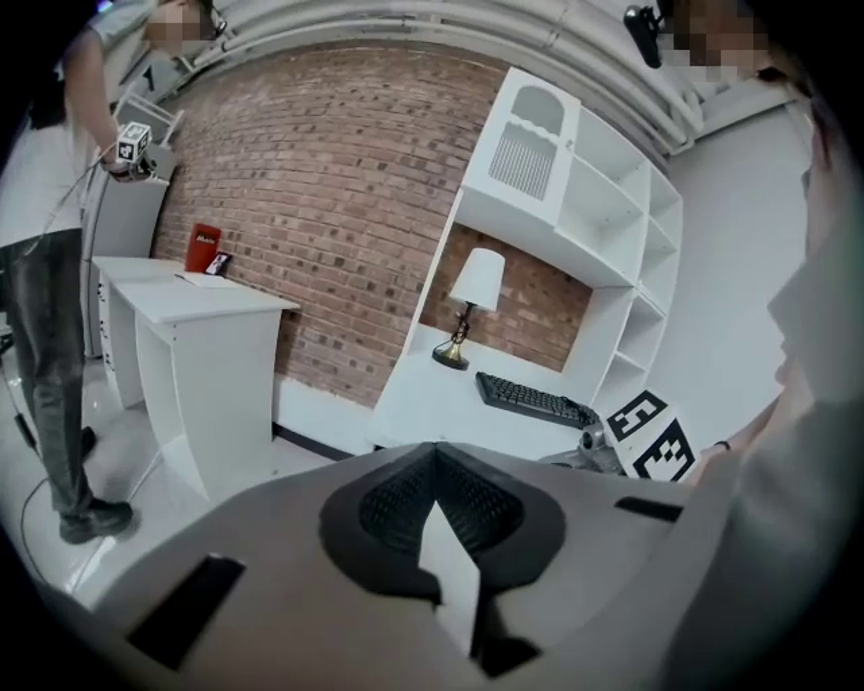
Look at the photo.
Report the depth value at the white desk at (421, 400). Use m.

0.365 metres

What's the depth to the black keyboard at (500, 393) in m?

0.459 metres

